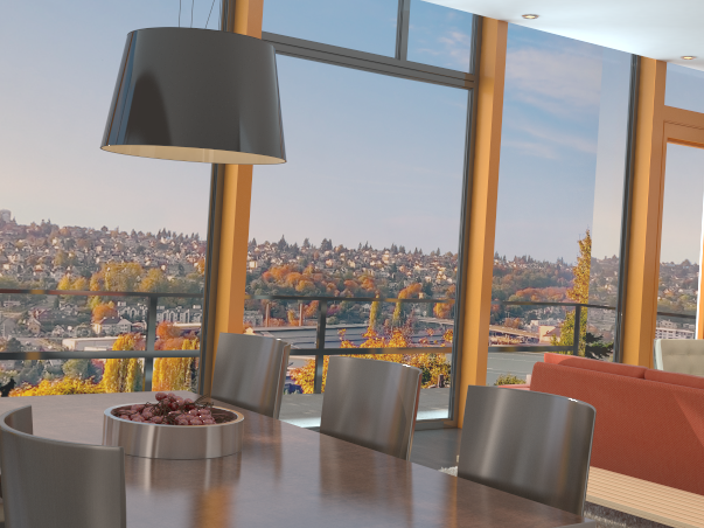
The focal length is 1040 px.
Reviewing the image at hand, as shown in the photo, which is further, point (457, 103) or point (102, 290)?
point (457, 103)

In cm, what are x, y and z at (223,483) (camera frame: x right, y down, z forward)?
(-34, 58, 274)

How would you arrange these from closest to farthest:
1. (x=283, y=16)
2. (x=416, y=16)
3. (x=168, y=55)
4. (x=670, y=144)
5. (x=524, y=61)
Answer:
(x=168, y=55), (x=283, y=16), (x=416, y=16), (x=524, y=61), (x=670, y=144)

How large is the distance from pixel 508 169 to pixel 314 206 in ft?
6.31

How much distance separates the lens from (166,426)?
298 centimetres

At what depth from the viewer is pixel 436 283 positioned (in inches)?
311

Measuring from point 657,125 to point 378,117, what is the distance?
3.00 m

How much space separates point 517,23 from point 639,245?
2405 mm

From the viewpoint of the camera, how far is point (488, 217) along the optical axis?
793cm

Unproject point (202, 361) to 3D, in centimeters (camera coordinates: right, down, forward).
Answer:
(-97, 63, 670)

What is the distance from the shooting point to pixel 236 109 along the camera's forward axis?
2933mm

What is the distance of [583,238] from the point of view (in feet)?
29.2

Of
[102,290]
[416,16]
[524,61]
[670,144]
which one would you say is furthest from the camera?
[670,144]

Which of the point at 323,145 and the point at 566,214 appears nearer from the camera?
the point at 323,145

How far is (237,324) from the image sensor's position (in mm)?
6629

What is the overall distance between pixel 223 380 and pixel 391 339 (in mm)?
3528

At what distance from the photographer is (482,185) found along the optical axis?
26.1 feet

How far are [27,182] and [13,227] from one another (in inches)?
10.6

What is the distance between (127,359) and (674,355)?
3.83 meters

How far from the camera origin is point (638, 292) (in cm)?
915

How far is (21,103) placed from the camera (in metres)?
5.89

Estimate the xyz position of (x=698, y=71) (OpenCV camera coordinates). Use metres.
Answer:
(3.22, -1.79, 9.63)

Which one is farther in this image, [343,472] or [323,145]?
[323,145]
